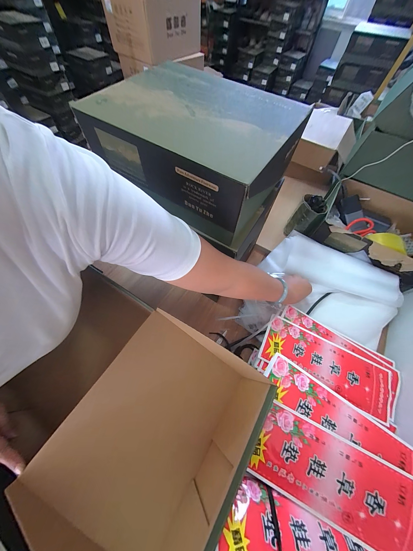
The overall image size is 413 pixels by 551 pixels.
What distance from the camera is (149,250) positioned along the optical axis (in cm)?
21.4

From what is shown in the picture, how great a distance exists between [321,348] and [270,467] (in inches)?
10.45

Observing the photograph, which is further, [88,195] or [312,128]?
[312,128]

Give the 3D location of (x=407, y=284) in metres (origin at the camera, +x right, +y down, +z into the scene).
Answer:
(0.582, 0.026, 0.537)

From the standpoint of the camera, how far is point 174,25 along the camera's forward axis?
62.67 inches

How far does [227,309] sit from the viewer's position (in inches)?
22.15

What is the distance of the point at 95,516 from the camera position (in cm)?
29.2

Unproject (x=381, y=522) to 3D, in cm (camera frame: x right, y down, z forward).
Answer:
(26.1, 36.9, 27.6)

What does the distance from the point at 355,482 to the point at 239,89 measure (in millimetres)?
701

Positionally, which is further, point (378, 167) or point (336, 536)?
point (378, 167)

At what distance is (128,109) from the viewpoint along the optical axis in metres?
0.300

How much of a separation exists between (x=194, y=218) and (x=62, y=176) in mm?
213

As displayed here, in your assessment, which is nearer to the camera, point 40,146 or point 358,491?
point 40,146

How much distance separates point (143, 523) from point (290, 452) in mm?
263

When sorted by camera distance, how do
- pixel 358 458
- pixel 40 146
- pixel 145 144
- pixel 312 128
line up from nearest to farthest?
1. pixel 40 146
2. pixel 145 144
3. pixel 358 458
4. pixel 312 128

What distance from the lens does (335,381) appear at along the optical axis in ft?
1.382

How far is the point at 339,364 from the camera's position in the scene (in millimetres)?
438

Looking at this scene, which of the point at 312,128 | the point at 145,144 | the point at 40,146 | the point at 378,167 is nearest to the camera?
the point at 40,146

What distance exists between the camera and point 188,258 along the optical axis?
24.9 cm

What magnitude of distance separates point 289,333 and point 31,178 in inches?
20.31

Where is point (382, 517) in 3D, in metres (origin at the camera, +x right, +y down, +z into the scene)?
(0.263, 0.363, 0.278)

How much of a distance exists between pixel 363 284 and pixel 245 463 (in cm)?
53.0

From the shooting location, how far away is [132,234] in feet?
0.628
